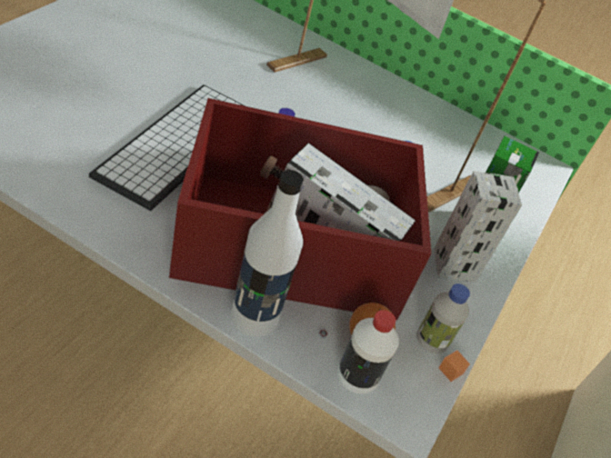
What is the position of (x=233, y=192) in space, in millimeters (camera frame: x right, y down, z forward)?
(-132, -67, 1293)

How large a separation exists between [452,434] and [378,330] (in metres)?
0.943

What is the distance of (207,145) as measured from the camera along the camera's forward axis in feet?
4.109

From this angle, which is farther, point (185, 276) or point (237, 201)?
point (237, 201)

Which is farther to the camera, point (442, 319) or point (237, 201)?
point (237, 201)

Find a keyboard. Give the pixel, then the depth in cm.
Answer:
(157, 154), 130.0 cm

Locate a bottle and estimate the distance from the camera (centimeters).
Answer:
[368, 353], 98.7 centimeters

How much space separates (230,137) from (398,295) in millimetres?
402

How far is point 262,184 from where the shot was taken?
1.309m

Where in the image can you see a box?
(476,225)

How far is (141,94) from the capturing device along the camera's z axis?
1433 mm

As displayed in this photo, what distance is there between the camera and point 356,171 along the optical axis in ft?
4.168

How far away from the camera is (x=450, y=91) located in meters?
1.639

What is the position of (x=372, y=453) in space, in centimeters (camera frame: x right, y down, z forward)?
(16.2, 54.6, 171.1)

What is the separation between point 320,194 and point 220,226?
16.3 cm

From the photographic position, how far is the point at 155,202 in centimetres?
122.1

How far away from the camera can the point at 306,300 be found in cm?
114.9

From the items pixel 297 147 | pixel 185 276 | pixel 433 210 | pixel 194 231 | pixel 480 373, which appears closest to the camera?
pixel 194 231

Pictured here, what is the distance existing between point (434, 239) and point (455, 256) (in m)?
0.112

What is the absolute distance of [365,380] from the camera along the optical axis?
1032 mm
